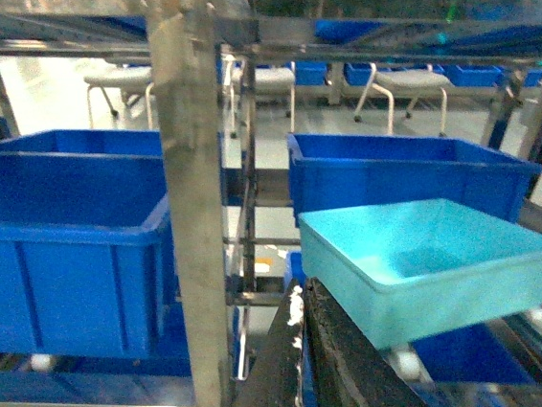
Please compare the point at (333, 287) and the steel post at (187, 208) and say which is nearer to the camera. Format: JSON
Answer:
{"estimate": "steel post at (187, 208)"}
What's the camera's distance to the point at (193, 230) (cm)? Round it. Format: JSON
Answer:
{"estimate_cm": 29}
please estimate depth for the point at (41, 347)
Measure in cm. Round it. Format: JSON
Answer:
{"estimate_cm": 44}
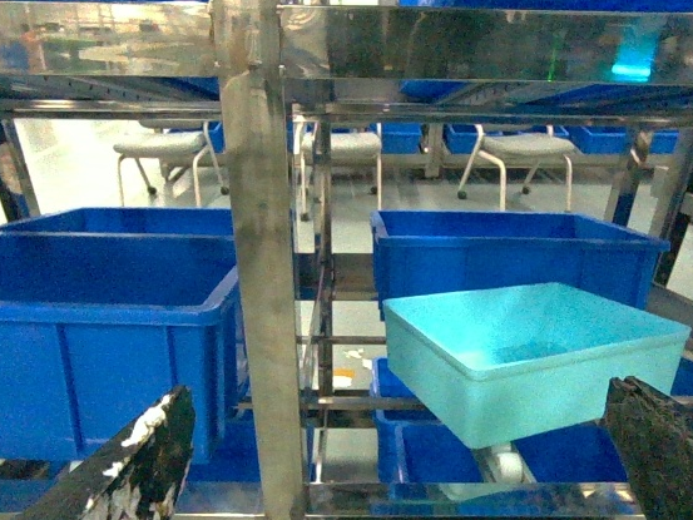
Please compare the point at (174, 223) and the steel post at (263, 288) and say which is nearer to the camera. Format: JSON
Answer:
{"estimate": "steel post at (263, 288)"}
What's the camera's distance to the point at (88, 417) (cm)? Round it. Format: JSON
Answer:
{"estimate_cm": 49}
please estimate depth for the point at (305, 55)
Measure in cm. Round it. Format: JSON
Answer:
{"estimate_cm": 29}
